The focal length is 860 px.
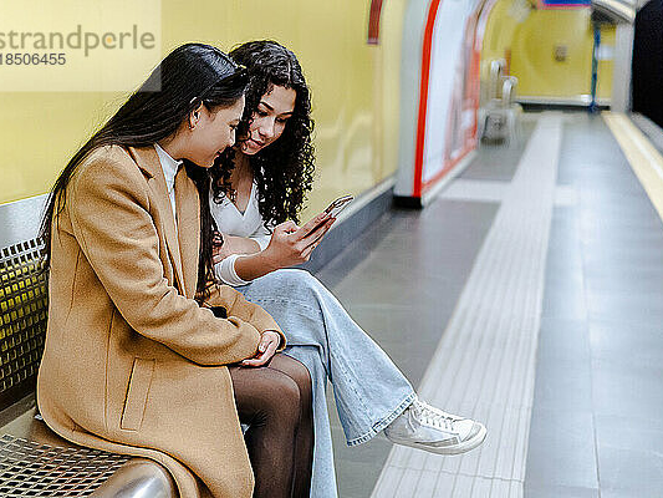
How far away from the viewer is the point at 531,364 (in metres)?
3.64

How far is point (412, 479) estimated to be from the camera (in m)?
2.61

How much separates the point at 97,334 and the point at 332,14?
3.83m

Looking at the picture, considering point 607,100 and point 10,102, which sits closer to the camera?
point 10,102

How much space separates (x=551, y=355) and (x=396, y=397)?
182 centimetres

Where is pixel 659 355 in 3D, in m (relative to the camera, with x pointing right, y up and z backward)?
(1.45, -0.47, -3.78)

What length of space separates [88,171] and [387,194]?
18.0ft

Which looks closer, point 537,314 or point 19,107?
point 19,107

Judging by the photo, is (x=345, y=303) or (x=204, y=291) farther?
(x=345, y=303)

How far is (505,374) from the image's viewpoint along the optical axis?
352 centimetres

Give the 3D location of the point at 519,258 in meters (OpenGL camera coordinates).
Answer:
(1.22, -0.06, -5.60)

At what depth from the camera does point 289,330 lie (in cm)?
208

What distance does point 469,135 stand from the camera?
1113cm

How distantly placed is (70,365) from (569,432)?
1.91m

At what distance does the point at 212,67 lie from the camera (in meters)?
1.72

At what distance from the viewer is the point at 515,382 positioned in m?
3.42

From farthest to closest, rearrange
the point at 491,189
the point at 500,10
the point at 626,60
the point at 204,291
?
1. the point at 626,60
2. the point at 500,10
3. the point at 491,189
4. the point at 204,291

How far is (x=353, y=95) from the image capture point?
5.73 metres

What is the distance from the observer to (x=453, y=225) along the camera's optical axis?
655 cm

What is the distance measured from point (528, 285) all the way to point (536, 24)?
2103cm

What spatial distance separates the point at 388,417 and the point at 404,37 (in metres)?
5.54

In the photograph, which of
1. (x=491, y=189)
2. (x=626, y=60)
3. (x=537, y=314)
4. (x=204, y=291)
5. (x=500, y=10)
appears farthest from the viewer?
(x=626, y=60)

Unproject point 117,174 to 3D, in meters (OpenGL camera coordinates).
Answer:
(-0.39, 0.14, -1.59)
